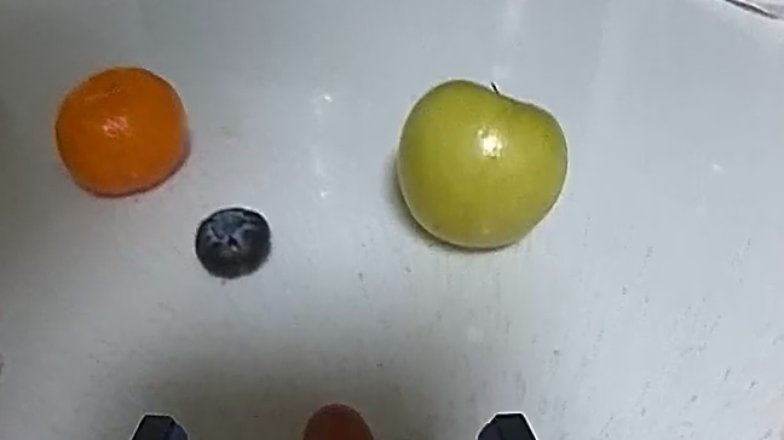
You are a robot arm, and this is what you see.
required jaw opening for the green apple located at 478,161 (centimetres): 5
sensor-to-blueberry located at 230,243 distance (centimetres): 21
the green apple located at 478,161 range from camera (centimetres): 19
